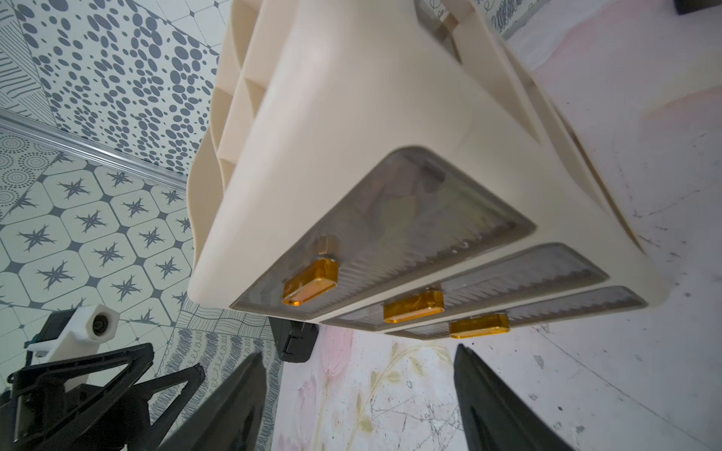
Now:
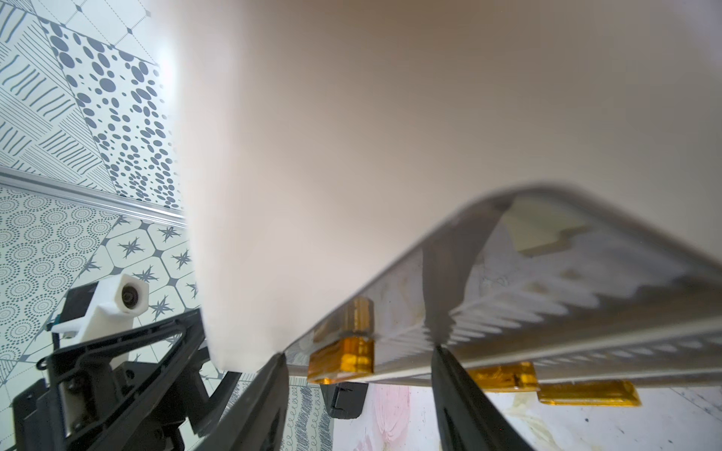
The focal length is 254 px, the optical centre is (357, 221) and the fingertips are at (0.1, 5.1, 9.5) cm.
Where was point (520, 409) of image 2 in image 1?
[433, 341]
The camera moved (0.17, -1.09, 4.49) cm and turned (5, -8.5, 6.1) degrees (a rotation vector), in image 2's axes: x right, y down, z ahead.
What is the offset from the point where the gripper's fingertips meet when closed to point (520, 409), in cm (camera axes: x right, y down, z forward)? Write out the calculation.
Same point in image 1: (433, 341)
Lens distortion: small
Corrected for the turn = (433, 341) rotated by (-5, 8.5, -6.1) degrees = (496, 366)
Shift in y = 366 − 409 = -43 px
Pixels from centre = 366 − 221 = 145 px
Depth = (focal length × move down − pixels from centre × move ahead) / shift = (254 × (-1.09) − 145 × 4.49) / (-43) = (-276.86 − 651.05) / (-43) = -927.91 / (-43) = 21.6 cm
Right of the camera ≈ 14.0 cm
Down from the camera ≈ 15.0 cm
From the fingertips = (right, down, depth) − fingertips = (14.0, 15.0, 21.6) − (0.1, 5.1, 9.5) = (13.9, 9.9, 12.1) cm
Between the fingers? no
